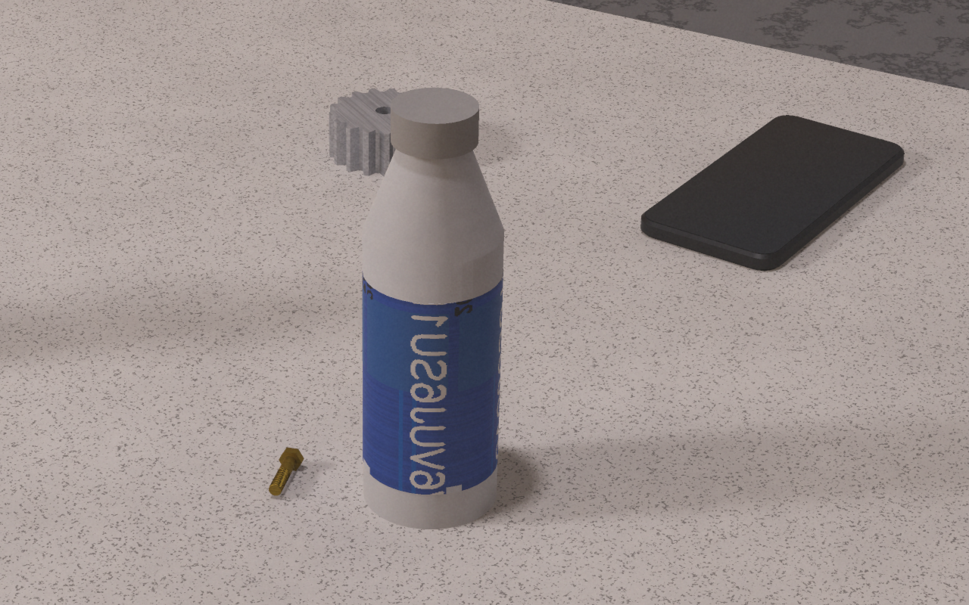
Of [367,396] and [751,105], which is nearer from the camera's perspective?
[367,396]

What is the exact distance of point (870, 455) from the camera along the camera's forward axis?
35.32 inches

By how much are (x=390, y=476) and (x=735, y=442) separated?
0.145m

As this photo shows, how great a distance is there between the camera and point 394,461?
83.7cm

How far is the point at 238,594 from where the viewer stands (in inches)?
31.88

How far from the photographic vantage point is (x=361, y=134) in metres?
1.097

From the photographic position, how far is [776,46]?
3.140 metres

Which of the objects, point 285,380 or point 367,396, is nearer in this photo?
point 367,396

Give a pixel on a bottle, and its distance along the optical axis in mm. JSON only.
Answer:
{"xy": [431, 321], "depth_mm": 805}

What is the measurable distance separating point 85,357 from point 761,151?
0.350 meters

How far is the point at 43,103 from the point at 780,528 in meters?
0.487

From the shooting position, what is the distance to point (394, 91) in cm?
113.3

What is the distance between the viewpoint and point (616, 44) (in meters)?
1.248

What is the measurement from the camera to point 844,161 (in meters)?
1.108

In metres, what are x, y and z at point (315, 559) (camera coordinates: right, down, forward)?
(-0.060, 0.091, 0.829)

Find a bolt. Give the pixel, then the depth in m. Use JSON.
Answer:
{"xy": [285, 470], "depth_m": 0.868}

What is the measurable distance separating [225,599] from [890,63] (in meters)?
2.411

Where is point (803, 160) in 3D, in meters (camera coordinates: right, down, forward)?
(0.150, -0.067, 1.108)

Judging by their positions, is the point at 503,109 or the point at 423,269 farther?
the point at 503,109
